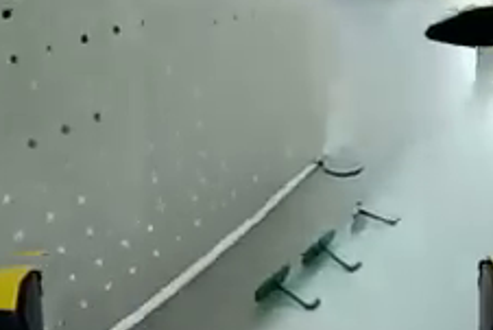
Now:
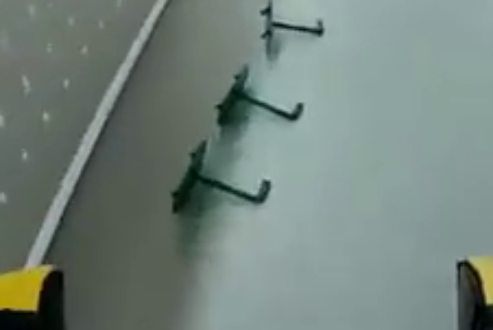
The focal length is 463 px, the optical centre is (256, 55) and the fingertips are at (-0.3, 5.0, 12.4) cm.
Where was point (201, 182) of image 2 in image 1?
[279, 289]
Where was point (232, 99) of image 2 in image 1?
[316, 249]
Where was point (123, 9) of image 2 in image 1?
[255, 186]
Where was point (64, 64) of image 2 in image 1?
[198, 210]
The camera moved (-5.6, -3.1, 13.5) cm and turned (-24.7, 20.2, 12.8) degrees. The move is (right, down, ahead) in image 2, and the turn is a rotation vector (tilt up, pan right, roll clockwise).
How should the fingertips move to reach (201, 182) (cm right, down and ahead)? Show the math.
In image 1: (279, 289)
Lens distortion: too large to triangulate
Depth ≈ 24.2 cm
Right of the camera ≈ -3.0 cm
Down from the camera ≈ 6.8 cm
From the fingertips = (right, down, depth) - fingertips = (-3.0, 6.8, 24.2) - (-0.3, 5.0, 12.4) = (-2.7, 1.8, 11.8) cm
Between the fingers? no
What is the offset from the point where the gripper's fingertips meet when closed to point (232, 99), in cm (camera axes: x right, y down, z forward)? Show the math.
In image 1: (316, 249)
Lens distortion: too large to triangulate
Depth ≈ 27.9 cm
Right of the camera = (x - centre x) · depth / focal length = (232 - 256) · 27.9 / 463 = -1.4 cm
Down from the camera = (y - centre y) · depth / focal length = (99 - 55) · 27.9 / 463 = 2.7 cm
From the fingertips = (right, down, depth) - fingertips = (-1.4, 2.7, 27.9) - (-0.3, 5.0, 12.4) = (-1.1, -2.3, 15.5) cm
Between the fingers? no
